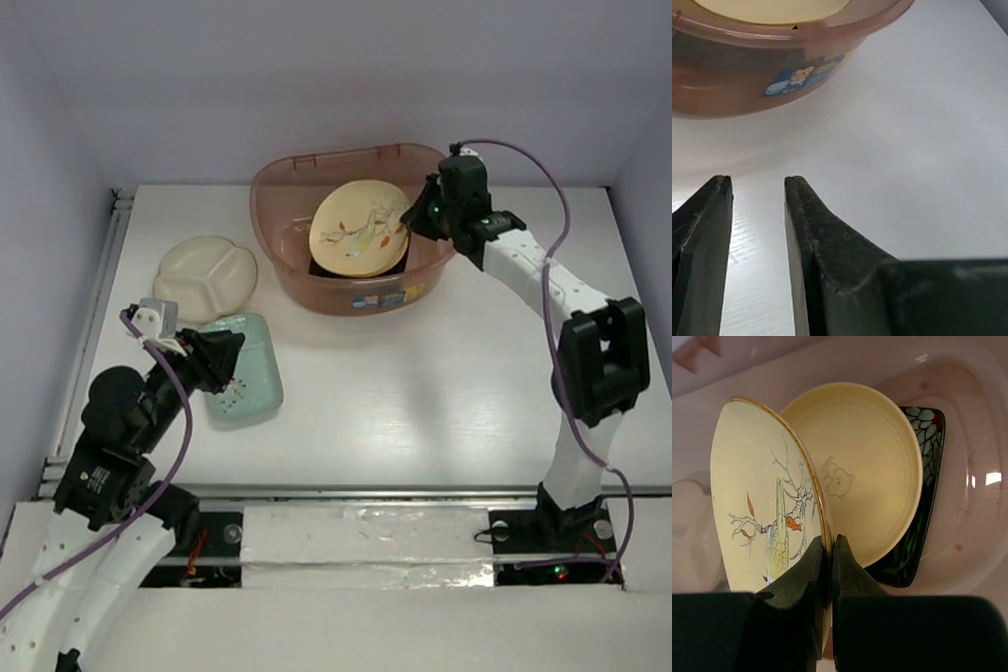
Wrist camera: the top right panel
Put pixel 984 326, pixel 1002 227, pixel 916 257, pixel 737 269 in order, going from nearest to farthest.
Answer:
pixel 984 326, pixel 737 269, pixel 916 257, pixel 1002 227

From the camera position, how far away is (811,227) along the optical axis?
3.87 inches

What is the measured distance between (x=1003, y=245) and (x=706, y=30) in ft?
1.449

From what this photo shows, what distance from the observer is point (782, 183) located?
1.587ft

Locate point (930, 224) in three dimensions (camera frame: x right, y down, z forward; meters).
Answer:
(0.101, 0.064, 0.554)

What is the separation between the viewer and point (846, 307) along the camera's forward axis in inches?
1.84

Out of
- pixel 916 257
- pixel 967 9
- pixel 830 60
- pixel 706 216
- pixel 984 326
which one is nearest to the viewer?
pixel 984 326

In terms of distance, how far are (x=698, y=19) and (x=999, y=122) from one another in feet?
1.722

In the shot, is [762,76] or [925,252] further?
[925,252]

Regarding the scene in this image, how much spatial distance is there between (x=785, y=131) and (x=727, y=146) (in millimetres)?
77

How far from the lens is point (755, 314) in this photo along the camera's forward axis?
403mm

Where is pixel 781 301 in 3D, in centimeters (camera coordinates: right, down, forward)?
(-5.4, 12.0, 42.1)

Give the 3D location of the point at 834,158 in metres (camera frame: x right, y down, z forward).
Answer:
(-0.008, -0.011, 0.536)

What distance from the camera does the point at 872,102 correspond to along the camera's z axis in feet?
2.024

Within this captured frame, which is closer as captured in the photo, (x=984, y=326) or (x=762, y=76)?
(x=984, y=326)

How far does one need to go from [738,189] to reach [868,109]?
0.229 metres

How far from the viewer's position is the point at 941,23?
2.647 feet

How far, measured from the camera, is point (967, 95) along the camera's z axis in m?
0.725

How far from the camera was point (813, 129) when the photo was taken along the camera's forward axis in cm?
54.2

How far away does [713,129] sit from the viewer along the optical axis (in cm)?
47.5

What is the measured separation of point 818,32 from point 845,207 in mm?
197

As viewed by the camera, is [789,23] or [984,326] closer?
[984,326]

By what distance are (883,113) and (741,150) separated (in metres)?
0.216
